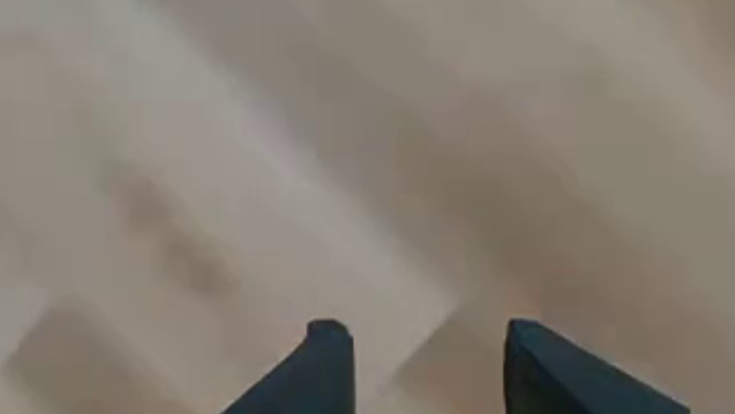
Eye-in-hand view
How distant is the spot at column 17, row 249 from the spot at column 703, row 333?
1. 34.0 centimeters
2. 22.9 centimeters
3. 50.5 centimeters
2
Could you estimate how far the spot at column 703, row 333 is from the camera?
1. 22.3 centimeters
2. 47.8 centimeters
1
Depth of the spot at column 115, row 328 from the viewer?
1. 26.1 centimeters
2. 6.6 centimeters
3. 13.1 centimeters
1
Camera distance of the spot at column 17, row 249?
1. 52.8 centimeters
2. 26.8 centimeters
3. 13.6 centimeters
2
How far is the spot at column 186, row 253 from where the picture was taken?
1. 12.3 centimeters
2. 2.9 centimeters
3. 5.9 centimeters
4. 25.5 centimeters
4
Find the depth of the spot at column 476, row 101.
1. 23.3 centimeters
2. 11.9 centimeters
1
